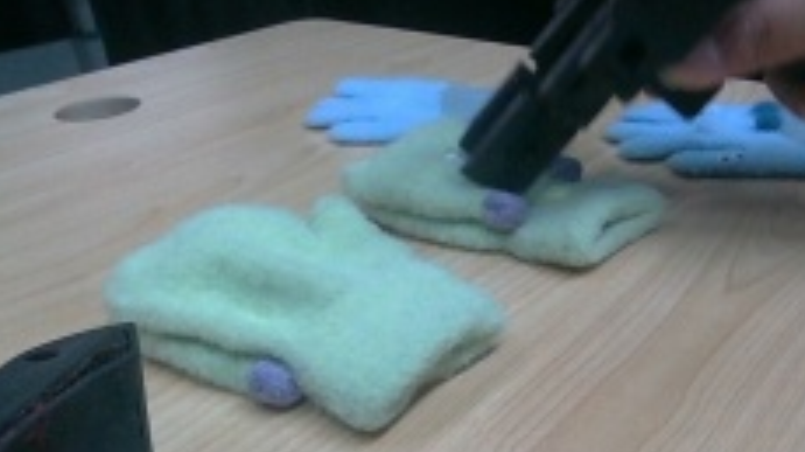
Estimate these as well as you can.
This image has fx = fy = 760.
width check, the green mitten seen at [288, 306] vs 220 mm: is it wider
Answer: no
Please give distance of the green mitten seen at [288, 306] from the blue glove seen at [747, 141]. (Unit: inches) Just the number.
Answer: 9.3
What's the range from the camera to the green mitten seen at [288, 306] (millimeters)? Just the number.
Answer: 216
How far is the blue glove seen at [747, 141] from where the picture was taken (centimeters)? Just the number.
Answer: 34.4
